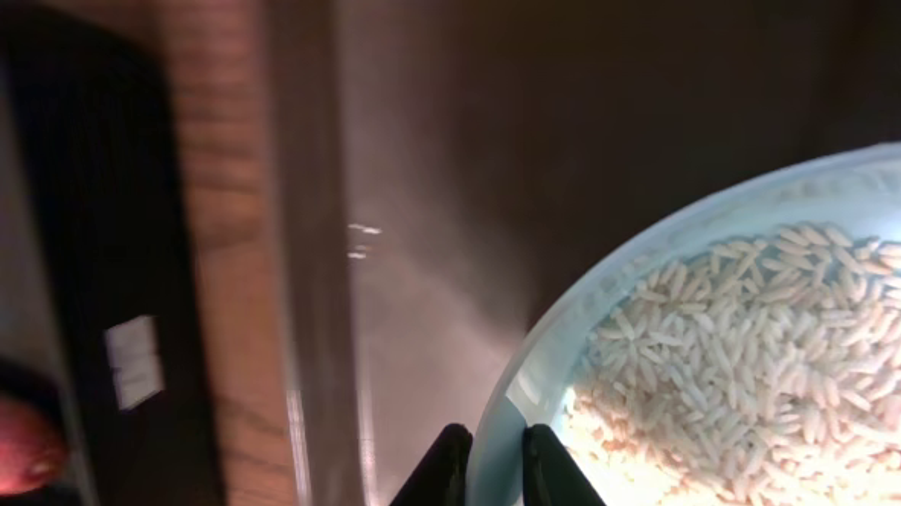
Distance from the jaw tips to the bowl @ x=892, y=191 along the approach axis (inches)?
About 0.5in along the axis.
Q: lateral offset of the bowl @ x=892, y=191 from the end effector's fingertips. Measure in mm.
71mm to the right, roughly.
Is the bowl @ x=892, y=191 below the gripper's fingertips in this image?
No.
